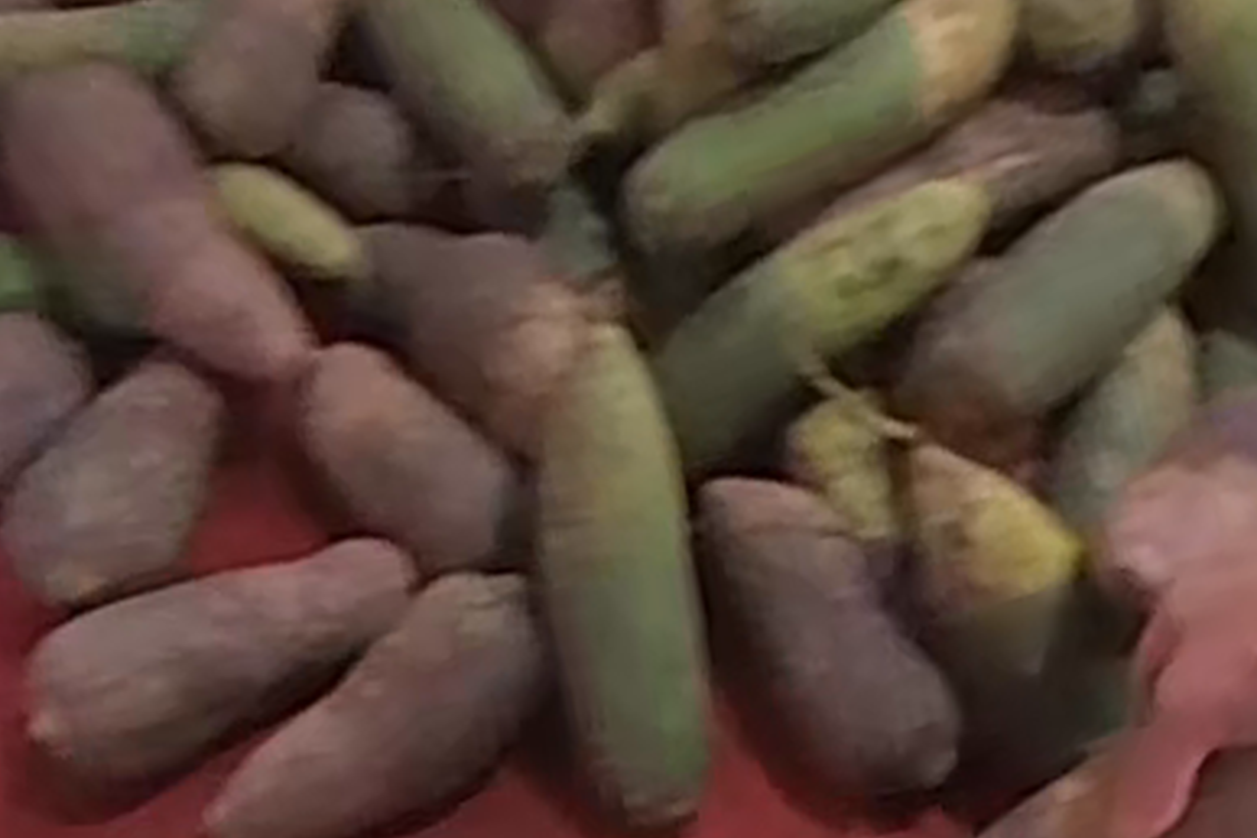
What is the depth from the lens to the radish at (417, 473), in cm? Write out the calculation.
Edges: (297, 383), (507, 554)
Real size across the view ≈ 11.7 cm
Apparent size = sqrt((507 - 297)^2 + (554 - 383)^2) = 271 px
Focal length ≈ 1880 px
Distance = focal length * real size / apparent size = 1880 * 11.7 / 271 = 81.2 cm
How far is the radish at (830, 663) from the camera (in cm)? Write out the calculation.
Edges: (714, 480), (920, 801)
Real size across the view ≈ 15.7 cm
Apparent size = sqrt((920 - 714)^2 + (801 - 480)^2) = 381 px
Distance = focal length * real size / apparent size = 1880 * 15.7 / 381 = 77.5 cm
